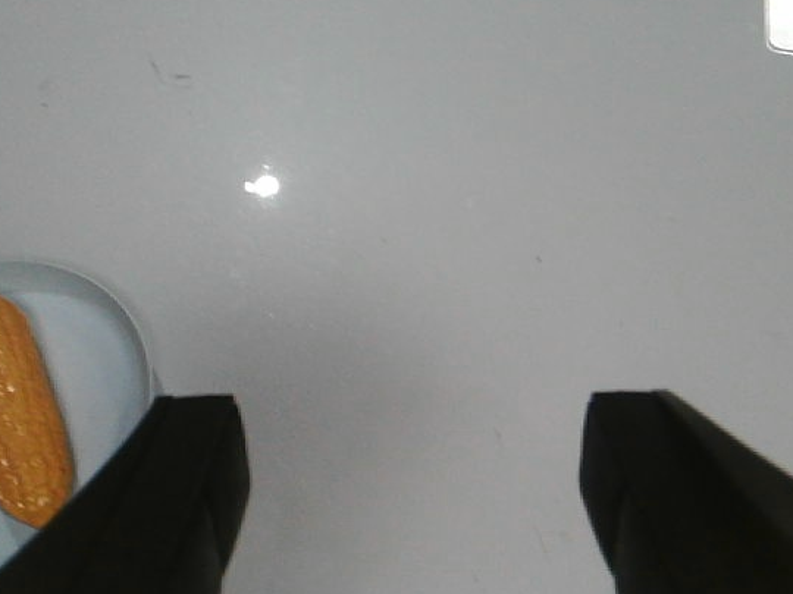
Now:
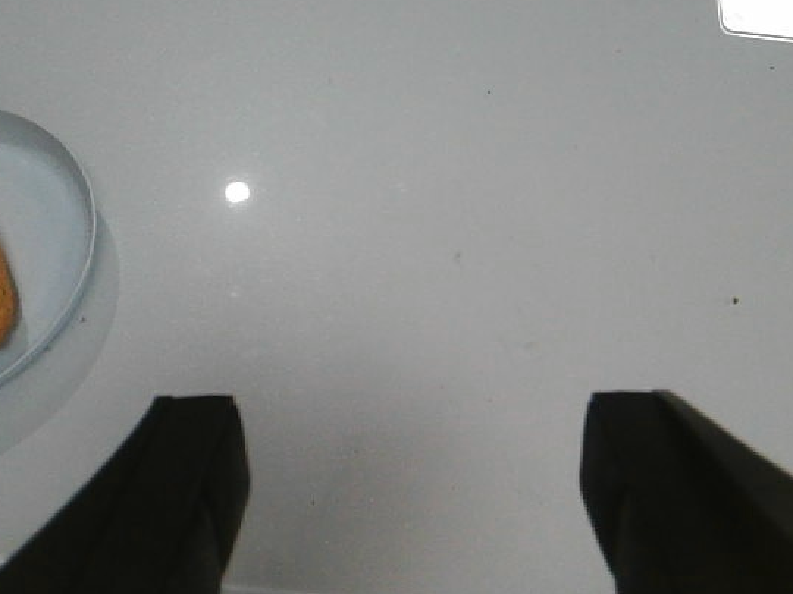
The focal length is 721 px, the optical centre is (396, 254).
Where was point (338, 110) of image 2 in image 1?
[390, 275]
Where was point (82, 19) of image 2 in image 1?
[147, 161]
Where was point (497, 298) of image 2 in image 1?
[536, 495]
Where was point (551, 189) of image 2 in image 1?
[596, 377]
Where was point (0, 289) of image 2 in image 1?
[61, 469]
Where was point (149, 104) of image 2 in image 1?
[207, 259]
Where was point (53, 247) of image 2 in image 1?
[110, 411]
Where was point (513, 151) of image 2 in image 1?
[560, 332]
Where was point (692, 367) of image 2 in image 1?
hidden
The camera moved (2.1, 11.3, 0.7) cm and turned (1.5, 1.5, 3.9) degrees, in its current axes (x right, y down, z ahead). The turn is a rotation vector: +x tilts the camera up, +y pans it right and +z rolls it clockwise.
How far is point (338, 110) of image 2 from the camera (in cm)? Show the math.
Same point in image 1: (390, 275)
Lens distortion: small
Without the rotation = (390, 275) rotated by (-1.5, -1.5, -3.9) degrees = (373, 295)
Shift in y = 295 - 110 = 185 px
Pixels from centre = 295 - 254 = 41 px
Depth = (focal length · move down - pixels from centre · move ahead) / shift = (721 · 11.3 - 41 · 0.7) / 185 = (8147.3 - 28.7) / 185 = 8118.6 / 185 = 43.9 cm
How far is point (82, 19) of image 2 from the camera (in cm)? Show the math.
Same point in image 1: (147, 161)
Lens distortion: small
Without the rotation = (147, 161) rotated by (-1.5, -1.5, -3.9) degrees = (121, 197)
Shift in y = 197 - 19 = 178 px
Pixels from centre = 197 - 254 = -57 px
Depth = (focal length · move down - pixels from centre · move ahead) / shift = (721 · 11.3 - (-57) · 0.7) / 178 = (8147.3 - (-39.9)) / 178 = 8187.2 / 178 = 46.0 cm
